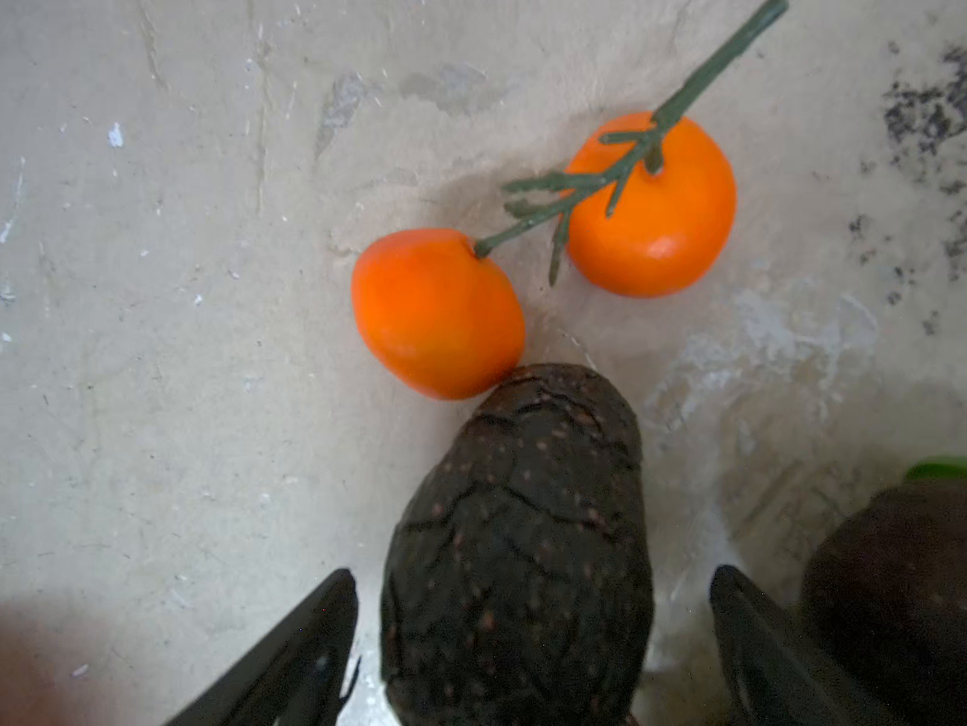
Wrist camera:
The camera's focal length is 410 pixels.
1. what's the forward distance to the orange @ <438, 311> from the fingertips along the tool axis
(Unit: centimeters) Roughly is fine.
roughly 2 centimeters
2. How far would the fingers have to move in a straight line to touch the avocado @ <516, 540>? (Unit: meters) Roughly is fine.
roughly 0.04 meters
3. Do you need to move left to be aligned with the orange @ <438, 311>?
yes
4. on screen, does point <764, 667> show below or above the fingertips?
below
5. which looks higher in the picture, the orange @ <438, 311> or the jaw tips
the orange @ <438, 311>
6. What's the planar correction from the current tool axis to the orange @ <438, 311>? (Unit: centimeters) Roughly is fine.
left: 2 centimeters, up: 6 centimeters
